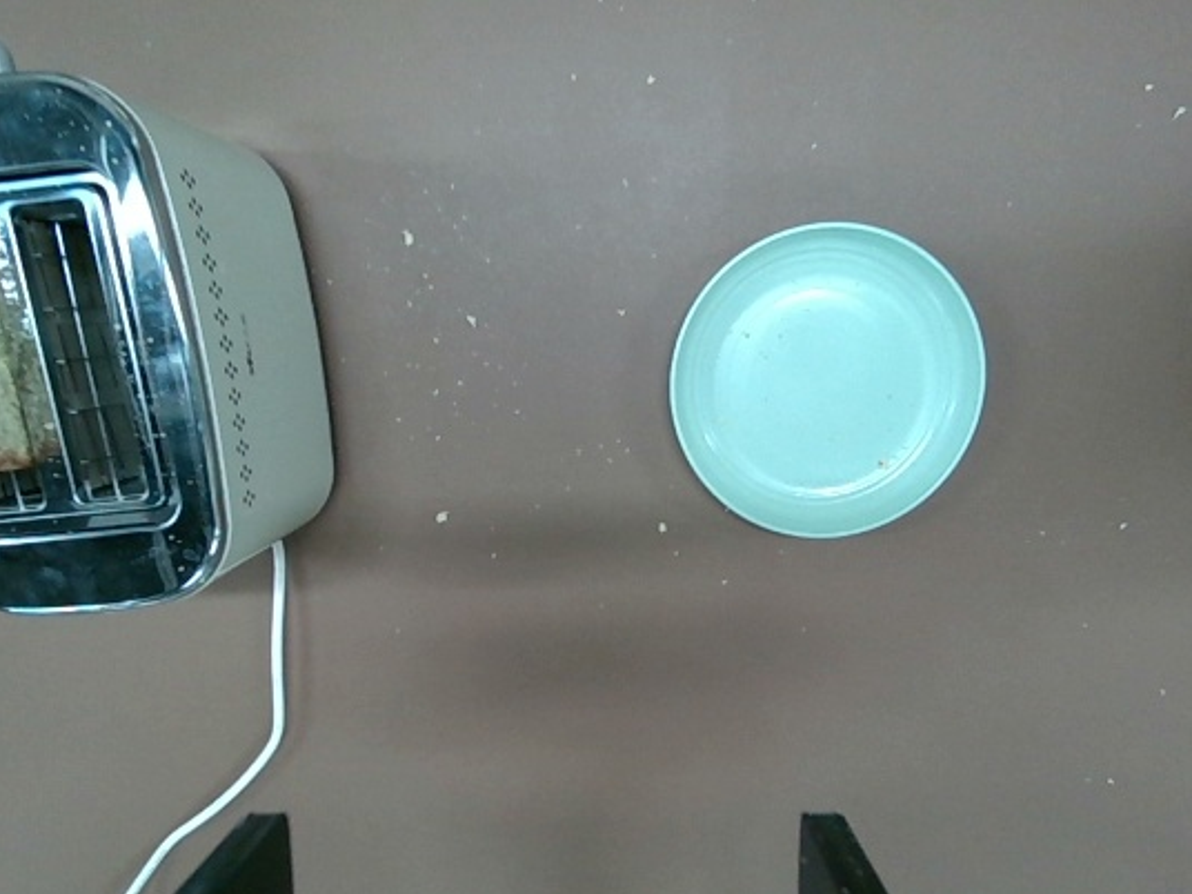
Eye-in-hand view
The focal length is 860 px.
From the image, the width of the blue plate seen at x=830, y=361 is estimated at 199 mm.
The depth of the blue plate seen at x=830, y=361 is 557 mm.
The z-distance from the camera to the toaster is 384 mm.
